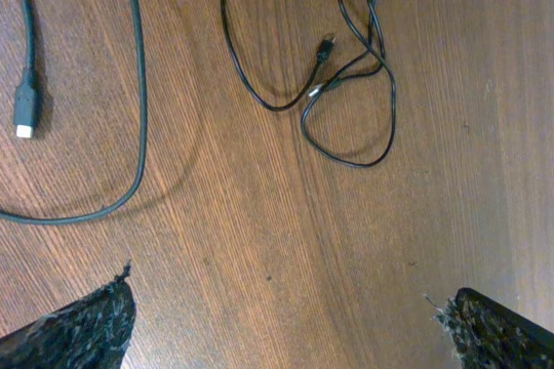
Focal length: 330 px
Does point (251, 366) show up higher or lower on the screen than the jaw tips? Lower.
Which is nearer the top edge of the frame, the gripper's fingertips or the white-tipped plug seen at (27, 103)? The white-tipped plug seen at (27, 103).
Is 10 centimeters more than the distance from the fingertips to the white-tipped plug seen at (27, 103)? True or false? False.
